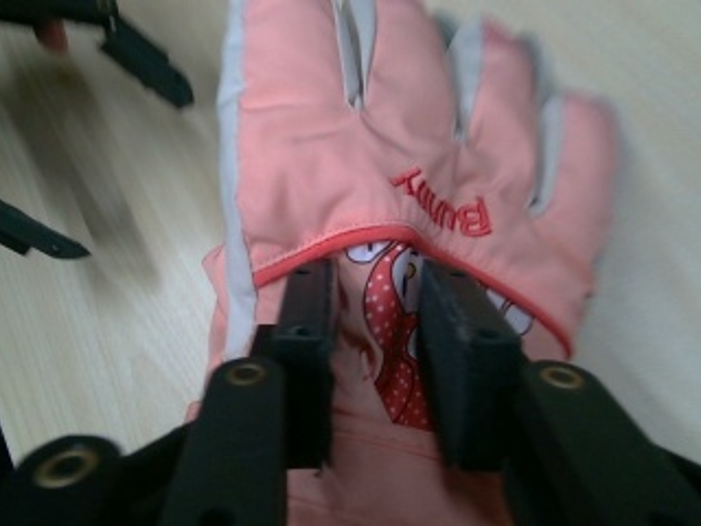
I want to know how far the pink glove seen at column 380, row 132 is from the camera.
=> 107 millimetres
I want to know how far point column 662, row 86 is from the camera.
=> 184 millimetres
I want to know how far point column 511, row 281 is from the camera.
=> 109 millimetres
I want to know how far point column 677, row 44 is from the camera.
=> 187 millimetres
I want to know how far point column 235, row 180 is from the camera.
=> 110 millimetres
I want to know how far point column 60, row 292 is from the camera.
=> 210 millimetres
